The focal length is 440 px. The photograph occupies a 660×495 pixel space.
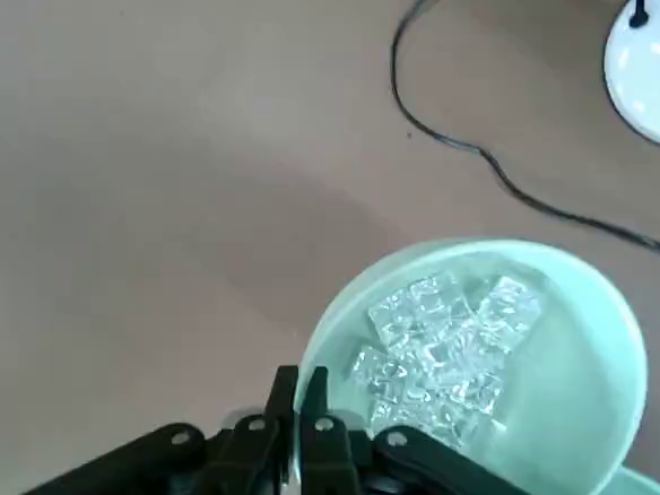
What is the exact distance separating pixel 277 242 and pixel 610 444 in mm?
283

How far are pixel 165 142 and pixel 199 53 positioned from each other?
8.8 centimetres

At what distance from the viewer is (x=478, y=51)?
13.79 inches

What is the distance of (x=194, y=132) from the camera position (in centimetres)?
40.0

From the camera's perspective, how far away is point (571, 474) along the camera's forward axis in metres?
0.157

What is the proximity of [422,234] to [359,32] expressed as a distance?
0.179 meters

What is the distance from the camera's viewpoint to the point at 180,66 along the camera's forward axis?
0.404 meters

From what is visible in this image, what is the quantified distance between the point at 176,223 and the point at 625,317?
0.355 meters

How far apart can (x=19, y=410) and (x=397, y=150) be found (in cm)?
45.1

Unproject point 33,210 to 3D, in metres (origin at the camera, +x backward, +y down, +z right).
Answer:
(-0.434, -0.037, -0.298)

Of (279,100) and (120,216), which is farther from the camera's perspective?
(120,216)

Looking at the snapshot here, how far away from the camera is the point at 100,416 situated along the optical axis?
420 millimetres

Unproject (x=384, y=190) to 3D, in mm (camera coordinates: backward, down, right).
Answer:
(-365, -47, 45)

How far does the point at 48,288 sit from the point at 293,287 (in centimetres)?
25.4

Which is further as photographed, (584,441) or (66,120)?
(66,120)

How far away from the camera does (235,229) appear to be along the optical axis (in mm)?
392

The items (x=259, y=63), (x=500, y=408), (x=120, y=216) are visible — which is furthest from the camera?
(x=120, y=216)

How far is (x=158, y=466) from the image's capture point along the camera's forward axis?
0.309 ft

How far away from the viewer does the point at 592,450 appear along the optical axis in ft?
0.509

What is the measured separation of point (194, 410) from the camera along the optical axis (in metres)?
0.399

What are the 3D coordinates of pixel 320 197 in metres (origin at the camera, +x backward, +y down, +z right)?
(-0.376, -0.043, -0.008)

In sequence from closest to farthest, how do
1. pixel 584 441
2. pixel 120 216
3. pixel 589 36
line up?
pixel 584 441
pixel 589 36
pixel 120 216

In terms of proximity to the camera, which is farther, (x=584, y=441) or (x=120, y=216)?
(x=120, y=216)
